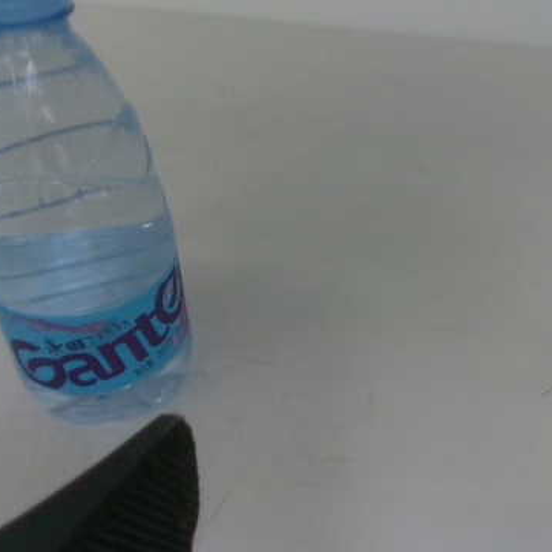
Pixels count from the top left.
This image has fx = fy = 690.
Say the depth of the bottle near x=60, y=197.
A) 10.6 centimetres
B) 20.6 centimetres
B
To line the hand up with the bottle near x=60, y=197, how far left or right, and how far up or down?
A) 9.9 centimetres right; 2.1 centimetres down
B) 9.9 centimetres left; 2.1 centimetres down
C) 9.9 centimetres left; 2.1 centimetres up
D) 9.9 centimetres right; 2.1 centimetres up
C
